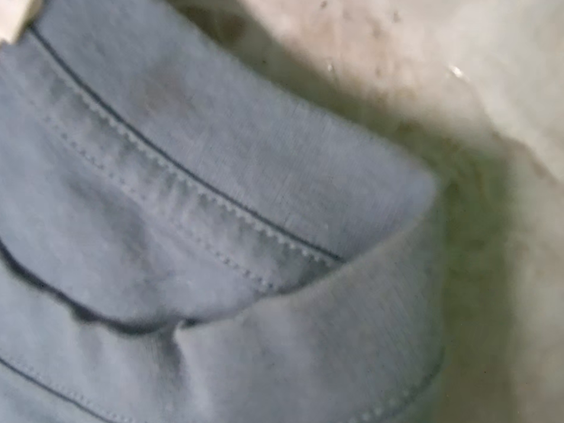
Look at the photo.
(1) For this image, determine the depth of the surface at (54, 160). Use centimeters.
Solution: 9
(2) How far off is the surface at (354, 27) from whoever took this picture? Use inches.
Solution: 3
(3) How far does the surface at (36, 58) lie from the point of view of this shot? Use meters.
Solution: 0.09
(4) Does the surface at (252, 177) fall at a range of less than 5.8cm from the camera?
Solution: No
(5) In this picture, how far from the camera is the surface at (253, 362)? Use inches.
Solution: 3
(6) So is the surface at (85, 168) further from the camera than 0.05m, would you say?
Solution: Yes
